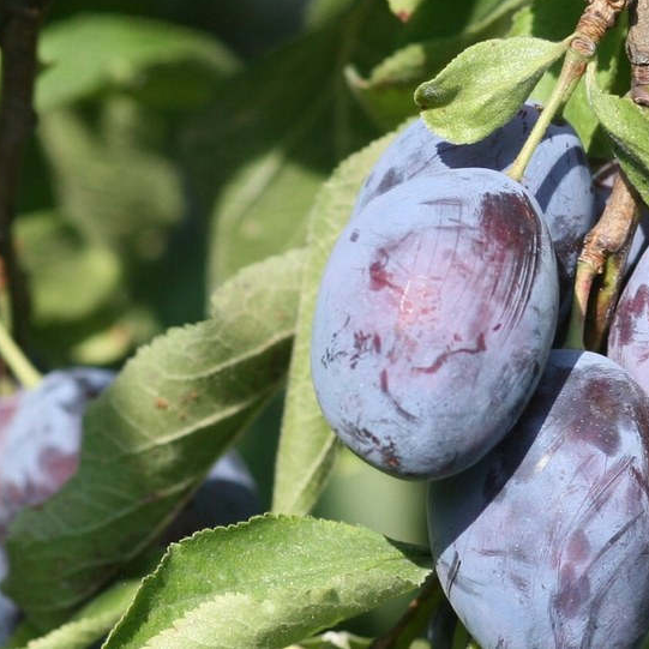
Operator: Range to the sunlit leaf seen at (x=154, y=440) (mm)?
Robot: 328 mm
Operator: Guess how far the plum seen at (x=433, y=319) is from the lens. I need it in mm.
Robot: 260 mm
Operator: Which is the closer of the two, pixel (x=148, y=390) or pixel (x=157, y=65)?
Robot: Pixel (x=148, y=390)
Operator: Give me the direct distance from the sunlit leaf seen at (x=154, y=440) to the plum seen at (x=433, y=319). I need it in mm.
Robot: 82 mm
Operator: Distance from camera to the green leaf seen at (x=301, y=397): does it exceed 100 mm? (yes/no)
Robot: Yes
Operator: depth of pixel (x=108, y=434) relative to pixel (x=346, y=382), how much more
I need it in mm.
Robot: 67 mm
